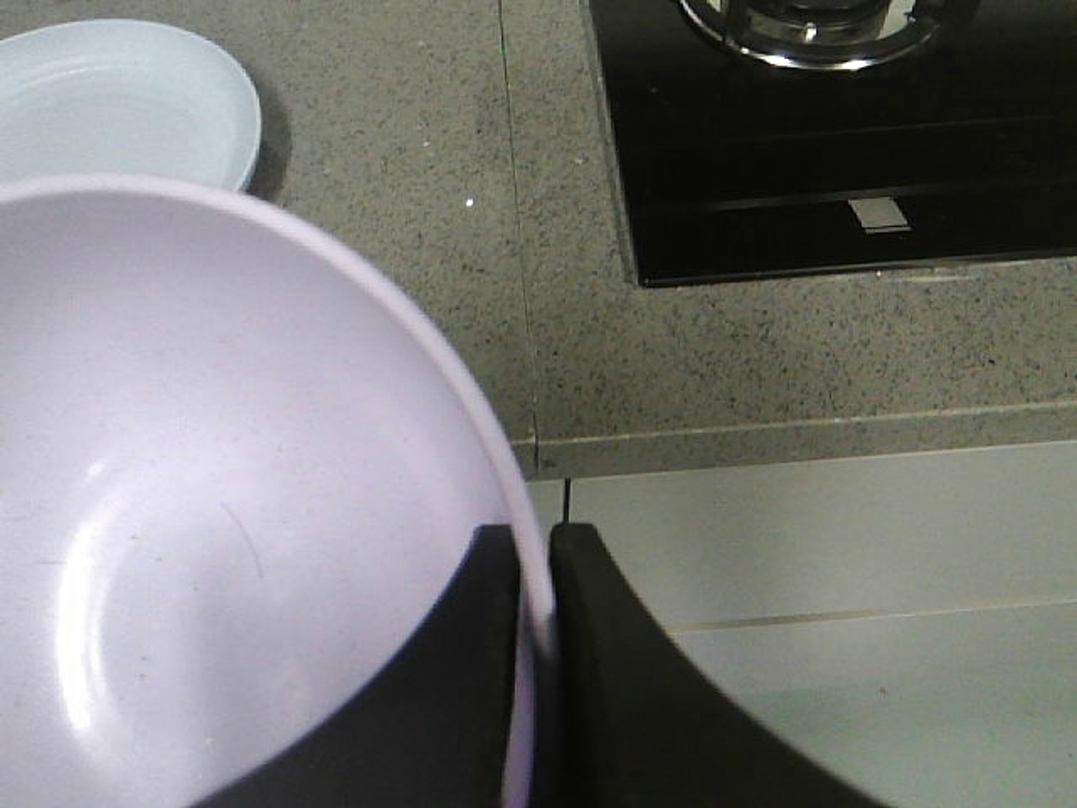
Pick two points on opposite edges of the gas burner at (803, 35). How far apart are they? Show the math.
Real span ≈ 14.2 cm
Opposite edges: (709, 35), (934, 35)
Apparent span = 934 - 709 = 225 px
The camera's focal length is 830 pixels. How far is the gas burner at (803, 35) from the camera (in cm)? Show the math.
Distance = focal length * real span / apparent span = 830 * 14.2 / 225 = 52.4 cm
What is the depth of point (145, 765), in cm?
14.9
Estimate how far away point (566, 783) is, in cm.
9.3
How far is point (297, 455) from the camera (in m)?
0.155
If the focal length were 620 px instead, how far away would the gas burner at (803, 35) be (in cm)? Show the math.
Distance = focal length * real span / apparent span = 620 * 14.2 / 225 = 39.1 cm
